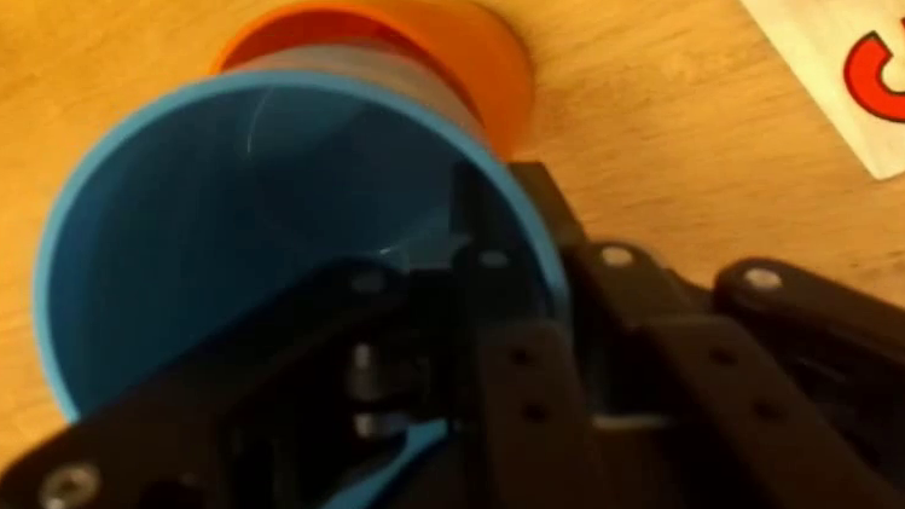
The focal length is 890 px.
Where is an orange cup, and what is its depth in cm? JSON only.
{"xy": [440, 30], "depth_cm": 20.5}
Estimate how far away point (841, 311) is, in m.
0.114
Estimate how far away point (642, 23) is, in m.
0.250
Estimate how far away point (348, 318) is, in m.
0.111
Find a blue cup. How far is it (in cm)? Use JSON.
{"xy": [273, 175], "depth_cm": 19.7}
